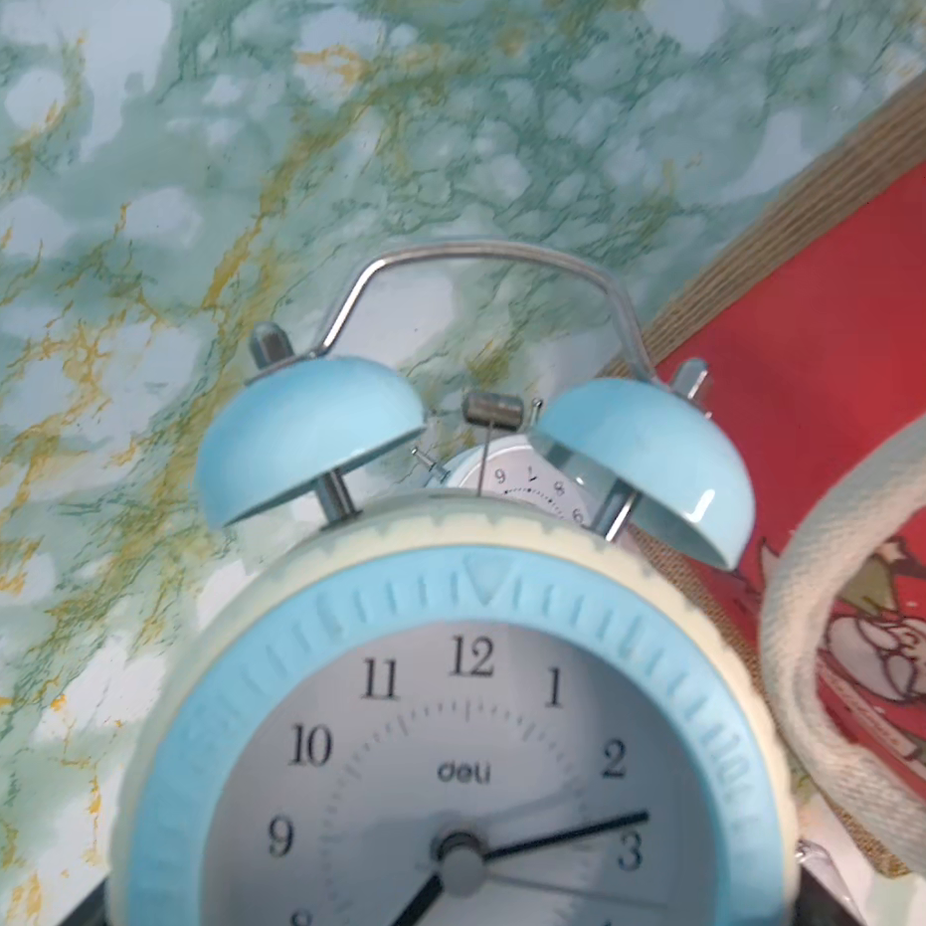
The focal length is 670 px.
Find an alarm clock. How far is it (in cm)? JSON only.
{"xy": [456, 770], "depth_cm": 8.7}
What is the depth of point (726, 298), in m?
0.191
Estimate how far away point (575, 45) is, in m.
0.349
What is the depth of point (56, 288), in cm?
28.8
